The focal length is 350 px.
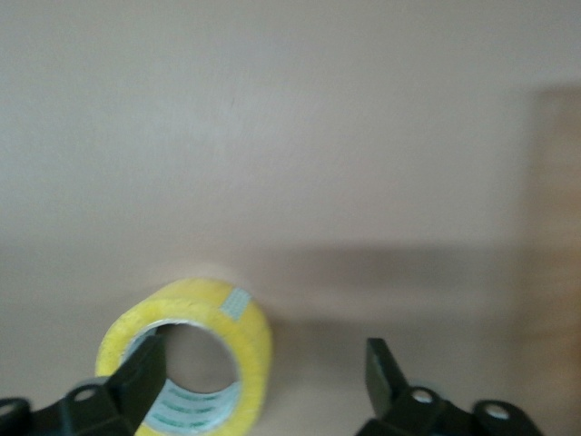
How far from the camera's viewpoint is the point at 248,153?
26.3cm

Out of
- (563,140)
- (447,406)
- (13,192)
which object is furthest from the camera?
(13,192)

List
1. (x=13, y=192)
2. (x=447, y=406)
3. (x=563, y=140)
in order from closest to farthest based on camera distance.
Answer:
(x=447, y=406)
(x=563, y=140)
(x=13, y=192)

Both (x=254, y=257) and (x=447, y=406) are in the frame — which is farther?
(x=254, y=257)

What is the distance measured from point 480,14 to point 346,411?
31.0cm

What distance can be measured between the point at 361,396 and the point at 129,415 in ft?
0.657

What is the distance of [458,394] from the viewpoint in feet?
0.865

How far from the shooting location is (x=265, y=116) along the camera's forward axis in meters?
0.261

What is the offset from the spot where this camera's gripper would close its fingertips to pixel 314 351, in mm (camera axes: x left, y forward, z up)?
(-28, 106, -42)

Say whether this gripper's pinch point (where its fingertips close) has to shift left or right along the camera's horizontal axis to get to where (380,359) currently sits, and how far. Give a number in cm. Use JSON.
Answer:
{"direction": "right", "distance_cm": 4.3}

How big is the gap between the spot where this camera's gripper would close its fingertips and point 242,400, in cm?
7.9

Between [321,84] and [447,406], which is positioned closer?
[447,406]

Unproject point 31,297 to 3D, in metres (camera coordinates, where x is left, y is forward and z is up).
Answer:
(0.210, 0.279, -0.063)

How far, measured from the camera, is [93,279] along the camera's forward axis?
27.6 centimetres

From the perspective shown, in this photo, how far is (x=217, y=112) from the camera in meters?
0.263

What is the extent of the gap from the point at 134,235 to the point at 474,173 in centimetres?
25.9

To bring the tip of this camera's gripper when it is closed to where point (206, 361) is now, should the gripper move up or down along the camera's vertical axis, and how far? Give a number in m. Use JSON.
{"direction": "down", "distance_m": 0.049}

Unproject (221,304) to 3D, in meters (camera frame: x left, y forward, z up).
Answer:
(0.045, 0.224, -0.054)

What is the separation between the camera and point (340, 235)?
0.864ft

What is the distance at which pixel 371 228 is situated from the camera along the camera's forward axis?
26.2 centimetres

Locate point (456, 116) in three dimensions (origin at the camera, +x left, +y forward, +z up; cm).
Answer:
(-11.8, 25.3, 7.4)

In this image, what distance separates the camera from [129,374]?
119 mm

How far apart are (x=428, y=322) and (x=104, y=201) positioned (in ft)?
0.866

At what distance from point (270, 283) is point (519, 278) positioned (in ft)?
0.599

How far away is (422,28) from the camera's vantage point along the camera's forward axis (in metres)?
0.251

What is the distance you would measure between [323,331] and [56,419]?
0.633 feet
